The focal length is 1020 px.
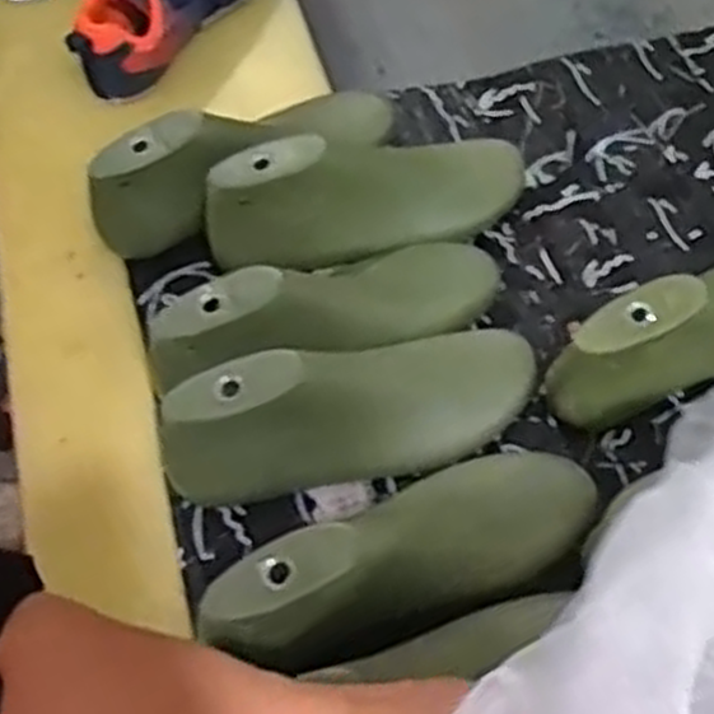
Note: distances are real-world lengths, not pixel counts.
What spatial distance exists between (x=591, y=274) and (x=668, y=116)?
6.63 inches

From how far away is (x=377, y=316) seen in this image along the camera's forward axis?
63.1 cm

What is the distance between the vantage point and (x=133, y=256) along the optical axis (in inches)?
28.65

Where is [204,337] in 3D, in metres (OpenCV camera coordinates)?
(-0.085, -0.012, 0.603)

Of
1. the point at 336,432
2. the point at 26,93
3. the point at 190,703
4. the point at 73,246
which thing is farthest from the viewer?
the point at 26,93

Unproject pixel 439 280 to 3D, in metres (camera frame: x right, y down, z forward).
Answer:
(0.054, -0.050, 0.652)

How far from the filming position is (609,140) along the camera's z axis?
0.758 meters

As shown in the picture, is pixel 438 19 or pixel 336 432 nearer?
pixel 336 432

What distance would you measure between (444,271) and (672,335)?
15.4cm

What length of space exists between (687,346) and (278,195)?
27.5 cm

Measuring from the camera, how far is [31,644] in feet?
1.215

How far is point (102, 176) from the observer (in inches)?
26.52

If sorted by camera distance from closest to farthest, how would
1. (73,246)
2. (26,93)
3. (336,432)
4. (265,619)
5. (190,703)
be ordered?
(190,703) < (265,619) < (336,432) < (73,246) < (26,93)

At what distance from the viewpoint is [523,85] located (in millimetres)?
796

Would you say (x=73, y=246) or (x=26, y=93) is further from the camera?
(x=26, y=93)

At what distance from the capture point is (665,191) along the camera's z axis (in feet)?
2.413

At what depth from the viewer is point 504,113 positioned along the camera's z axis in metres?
0.789

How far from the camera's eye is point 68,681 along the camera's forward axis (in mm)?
368

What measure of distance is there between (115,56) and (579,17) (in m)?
0.440

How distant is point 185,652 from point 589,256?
0.441 metres

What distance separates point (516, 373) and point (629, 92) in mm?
299

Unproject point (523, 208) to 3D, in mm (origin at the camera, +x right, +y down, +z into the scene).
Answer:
(122, -109, 731)

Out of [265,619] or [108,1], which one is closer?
[265,619]
